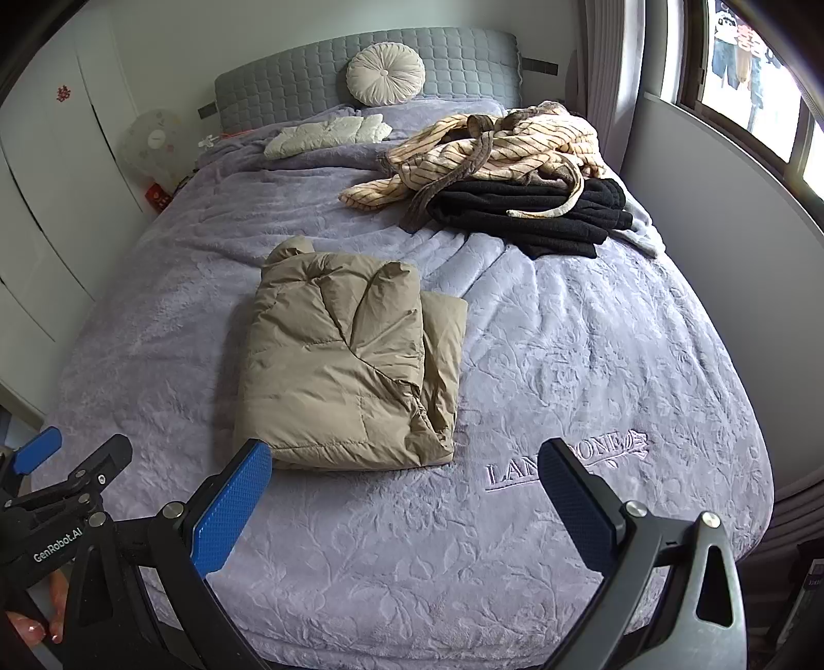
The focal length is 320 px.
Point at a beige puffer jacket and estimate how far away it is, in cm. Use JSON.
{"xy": [353, 361], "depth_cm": 27.8}
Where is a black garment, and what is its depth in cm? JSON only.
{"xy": [476, 205], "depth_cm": 46.7}
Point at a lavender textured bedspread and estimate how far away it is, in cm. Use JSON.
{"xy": [456, 564], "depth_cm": 23.3}
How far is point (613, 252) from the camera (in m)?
0.447
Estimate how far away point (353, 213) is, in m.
0.605
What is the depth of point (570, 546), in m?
0.224
